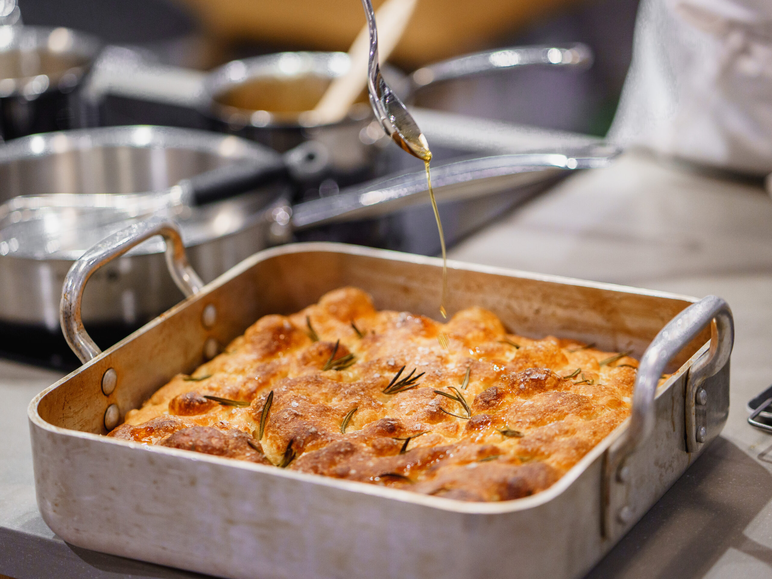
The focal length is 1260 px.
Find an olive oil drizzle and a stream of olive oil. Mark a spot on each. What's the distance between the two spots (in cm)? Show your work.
Olive oil drizzle: pixel (425, 156), depth: about 72.2 cm
Stream of olive oil: pixel (439, 229), depth: about 74.9 cm
Gap in the image plane: about 4.1 cm
Depth gap = 74.9 - 72.2 = 2.7 cm
Total distance = sqrt(gap in the image plane^2 + depth gap^2) = sqrt(4.1^2 + 2.7^2) = 4.9 cm
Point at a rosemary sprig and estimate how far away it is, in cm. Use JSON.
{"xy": [265, 414], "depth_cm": 68.9}
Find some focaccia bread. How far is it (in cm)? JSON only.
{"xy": [394, 399], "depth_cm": 71.1}
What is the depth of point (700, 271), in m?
0.999
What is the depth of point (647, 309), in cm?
76.8
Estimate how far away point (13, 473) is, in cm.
73.4
